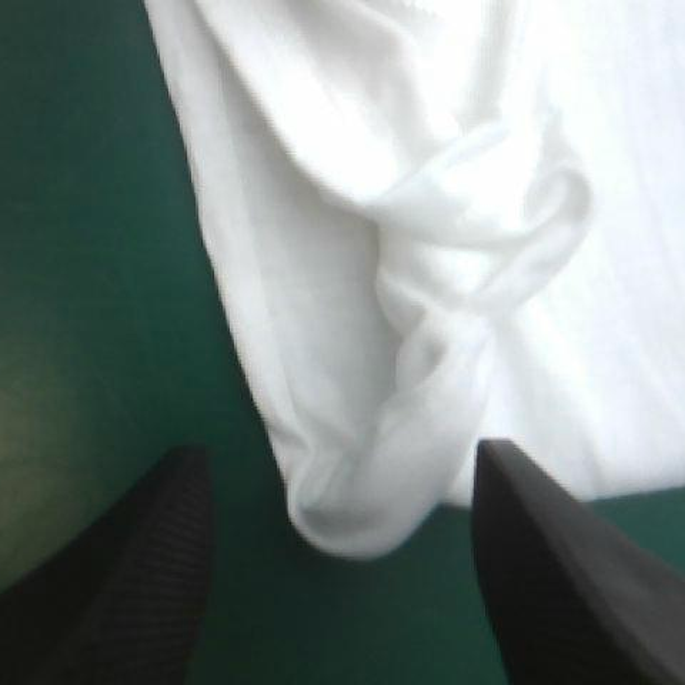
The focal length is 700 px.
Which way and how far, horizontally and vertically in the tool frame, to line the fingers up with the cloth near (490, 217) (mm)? Move the gripper 34 mm right and 34 mm up.
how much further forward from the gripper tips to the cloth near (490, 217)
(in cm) 5.8 cm ahead.
